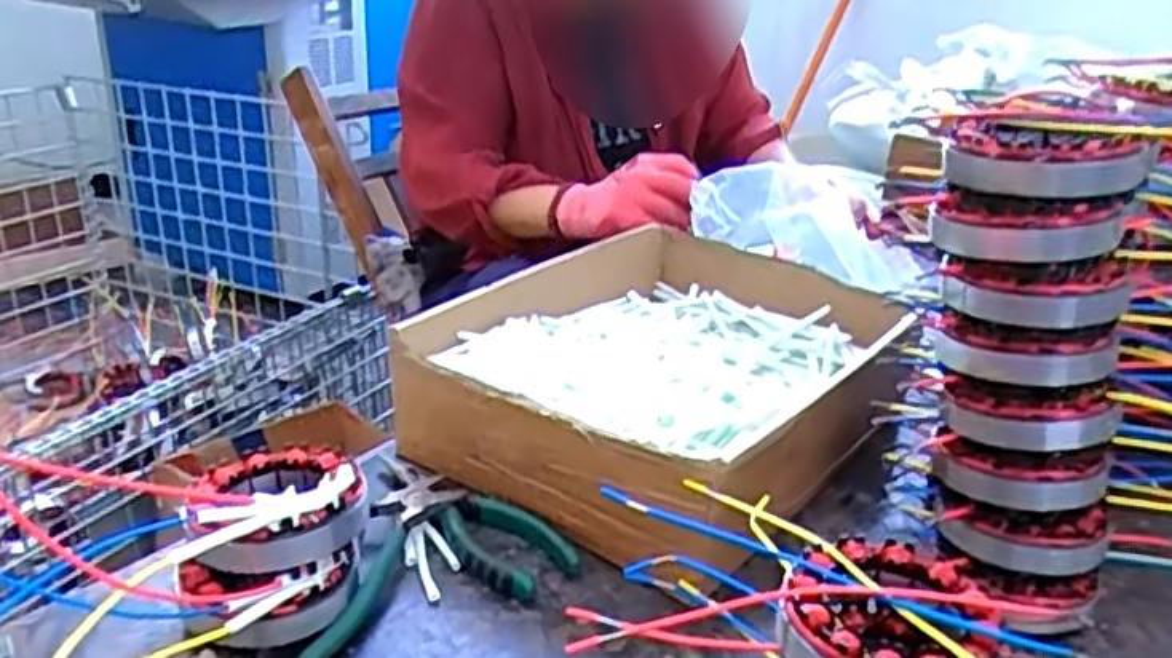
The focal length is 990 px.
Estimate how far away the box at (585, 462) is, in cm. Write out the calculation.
Opposite edges: (393, 390), (891, 390)
Physical size ≈ 34.3 cm
Apparent size = 891 - 393 = 498 px
Depth = focal length * physical size / apparent size = 990 * 34.3 / 498 = 68.2 cm
